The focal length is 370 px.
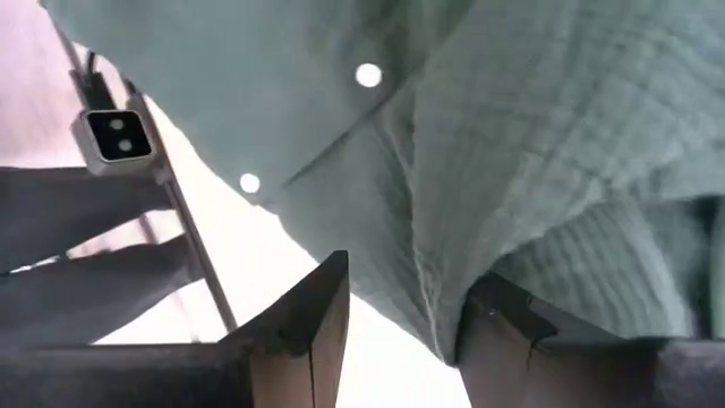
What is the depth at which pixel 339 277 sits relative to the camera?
0.082 meters

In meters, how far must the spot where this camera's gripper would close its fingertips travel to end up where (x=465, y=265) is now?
0.025

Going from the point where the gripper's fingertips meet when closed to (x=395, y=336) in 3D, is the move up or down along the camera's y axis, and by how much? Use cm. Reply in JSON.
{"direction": "down", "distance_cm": 6.8}

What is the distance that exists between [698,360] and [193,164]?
323 mm

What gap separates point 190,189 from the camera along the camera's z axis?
312mm

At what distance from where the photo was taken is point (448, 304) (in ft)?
0.294

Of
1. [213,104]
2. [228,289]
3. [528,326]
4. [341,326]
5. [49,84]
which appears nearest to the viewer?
[528,326]

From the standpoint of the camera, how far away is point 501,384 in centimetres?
6.7

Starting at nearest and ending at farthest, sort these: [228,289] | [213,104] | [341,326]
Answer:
[341,326]
[213,104]
[228,289]

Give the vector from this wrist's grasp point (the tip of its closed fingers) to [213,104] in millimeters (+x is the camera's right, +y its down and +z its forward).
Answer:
(-84, -68, 71)

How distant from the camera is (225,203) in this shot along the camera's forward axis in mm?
295

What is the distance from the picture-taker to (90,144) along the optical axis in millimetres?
276

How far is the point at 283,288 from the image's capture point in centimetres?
28.4

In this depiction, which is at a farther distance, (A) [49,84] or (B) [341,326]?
(A) [49,84]

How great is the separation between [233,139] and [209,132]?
15mm

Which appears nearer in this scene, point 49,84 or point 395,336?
point 395,336

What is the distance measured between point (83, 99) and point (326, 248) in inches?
10.14

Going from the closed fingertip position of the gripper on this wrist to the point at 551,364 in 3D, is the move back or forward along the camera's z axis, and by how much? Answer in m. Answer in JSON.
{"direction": "back", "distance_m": 0.056}

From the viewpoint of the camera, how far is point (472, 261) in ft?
0.291

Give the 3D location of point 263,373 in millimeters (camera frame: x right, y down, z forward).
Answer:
(-9, 16, 35)

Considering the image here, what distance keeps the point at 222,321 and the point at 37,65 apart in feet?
6.924

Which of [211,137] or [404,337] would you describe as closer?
[211,137]

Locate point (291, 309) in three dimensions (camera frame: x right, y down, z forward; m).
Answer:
(-0.013, 0.019, 0.066)

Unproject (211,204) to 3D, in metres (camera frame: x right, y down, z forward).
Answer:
(-0.125, -0.001, 0.304)

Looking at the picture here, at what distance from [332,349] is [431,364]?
7.30 inches

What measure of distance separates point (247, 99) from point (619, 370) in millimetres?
171

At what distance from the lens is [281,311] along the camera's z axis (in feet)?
0.215
